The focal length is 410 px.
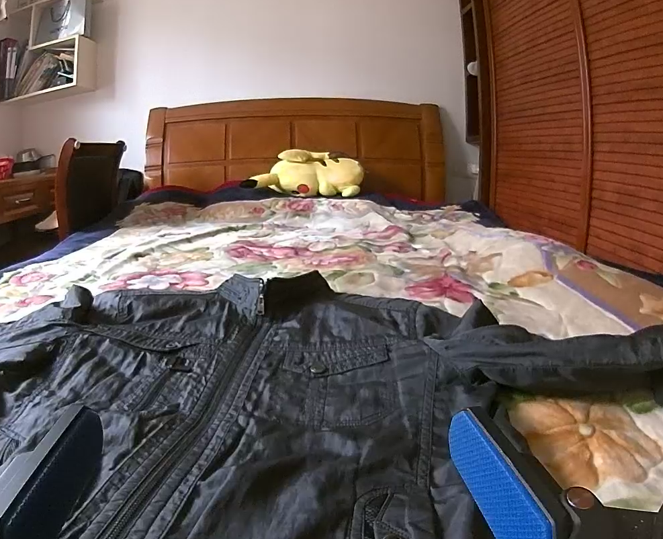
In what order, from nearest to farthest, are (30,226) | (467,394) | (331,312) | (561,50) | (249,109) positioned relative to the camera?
(467,394), (331,312), (561,50), (30,226), (249,109)

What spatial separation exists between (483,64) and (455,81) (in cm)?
40.0

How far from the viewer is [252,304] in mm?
570

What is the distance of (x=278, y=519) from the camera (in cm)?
21.6

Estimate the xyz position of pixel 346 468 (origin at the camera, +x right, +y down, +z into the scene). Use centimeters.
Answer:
(1.3, 13.7, 26.9)

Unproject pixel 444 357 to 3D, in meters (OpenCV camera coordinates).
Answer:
(0.122, 0.091, 0.432)

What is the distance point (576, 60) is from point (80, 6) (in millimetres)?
2122

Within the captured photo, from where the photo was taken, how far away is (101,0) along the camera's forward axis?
164.4 cm

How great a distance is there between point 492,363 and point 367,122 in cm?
167.2

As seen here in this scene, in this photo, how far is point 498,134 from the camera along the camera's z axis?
153.0cm

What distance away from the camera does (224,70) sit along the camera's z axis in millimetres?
1844

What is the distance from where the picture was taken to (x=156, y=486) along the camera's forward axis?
230mm

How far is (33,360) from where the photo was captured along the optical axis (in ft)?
1.220

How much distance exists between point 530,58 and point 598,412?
1.291m

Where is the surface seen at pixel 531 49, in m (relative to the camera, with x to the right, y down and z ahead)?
(0.701, -0.749, 1.176)

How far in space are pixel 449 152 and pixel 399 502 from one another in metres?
1.971

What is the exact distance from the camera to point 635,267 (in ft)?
2.583

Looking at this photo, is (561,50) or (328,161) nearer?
(561,50)

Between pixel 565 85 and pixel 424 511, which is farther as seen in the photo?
pixel 565 85

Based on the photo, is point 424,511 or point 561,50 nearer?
point 424,511

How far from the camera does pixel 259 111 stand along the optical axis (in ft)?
6.068

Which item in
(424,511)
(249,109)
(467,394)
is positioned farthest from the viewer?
(249,109)

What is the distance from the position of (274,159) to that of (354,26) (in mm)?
797
